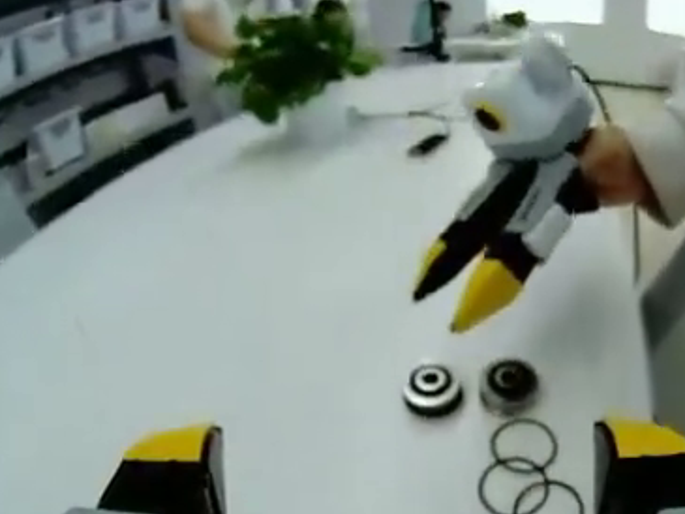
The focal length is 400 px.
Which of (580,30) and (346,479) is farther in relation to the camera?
(580,30)

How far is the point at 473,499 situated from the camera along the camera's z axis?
0.20m

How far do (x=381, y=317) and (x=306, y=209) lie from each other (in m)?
0.27

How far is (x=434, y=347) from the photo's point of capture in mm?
315

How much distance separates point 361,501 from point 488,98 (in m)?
0.27

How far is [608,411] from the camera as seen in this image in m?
0.22

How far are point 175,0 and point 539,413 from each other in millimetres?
2654

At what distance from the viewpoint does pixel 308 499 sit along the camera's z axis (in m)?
0.23

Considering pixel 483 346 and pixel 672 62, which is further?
pixel 672 62

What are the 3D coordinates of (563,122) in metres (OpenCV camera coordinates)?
(0.136, -0.085, 0.211)

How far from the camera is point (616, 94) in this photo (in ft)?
11.67

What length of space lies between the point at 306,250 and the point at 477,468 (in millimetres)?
325

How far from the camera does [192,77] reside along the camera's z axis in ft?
6.83

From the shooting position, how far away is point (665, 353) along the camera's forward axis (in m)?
0.26

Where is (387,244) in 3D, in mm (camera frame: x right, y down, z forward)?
(52, -14, 457)

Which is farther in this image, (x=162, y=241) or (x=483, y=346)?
(x=162, y=241)

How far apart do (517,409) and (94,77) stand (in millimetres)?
2899

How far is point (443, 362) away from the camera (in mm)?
299

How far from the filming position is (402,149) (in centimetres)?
72.9

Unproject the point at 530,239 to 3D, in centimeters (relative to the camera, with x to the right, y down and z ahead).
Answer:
(11.2, -1.0, 22.0)

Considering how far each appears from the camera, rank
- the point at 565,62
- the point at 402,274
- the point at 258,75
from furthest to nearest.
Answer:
the point at 258,75
the point at 402,274
the point at 565,62

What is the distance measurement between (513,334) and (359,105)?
96.8cm

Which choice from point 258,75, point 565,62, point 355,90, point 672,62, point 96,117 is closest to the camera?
point 565,62
